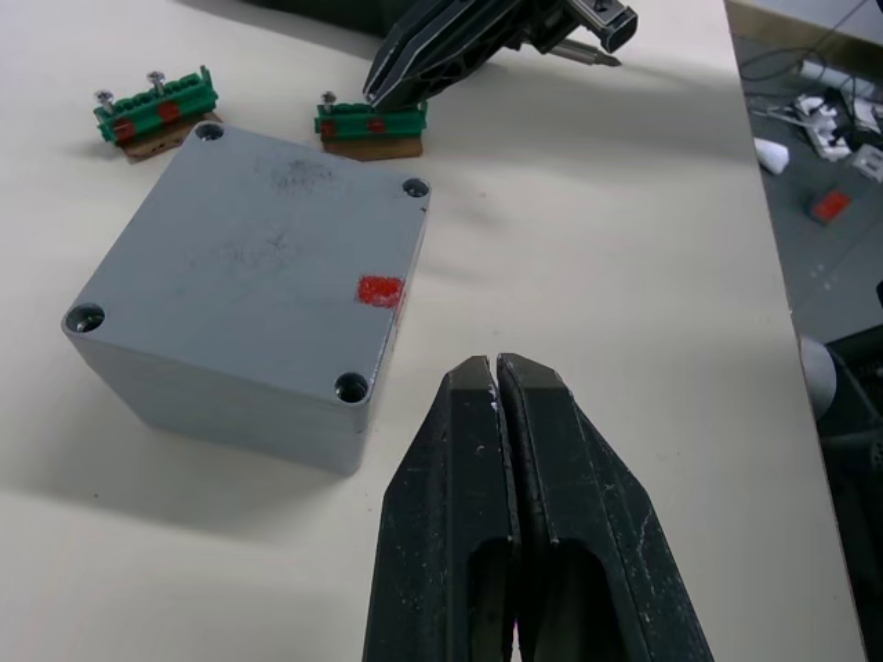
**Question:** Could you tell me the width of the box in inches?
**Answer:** 2.8 inches

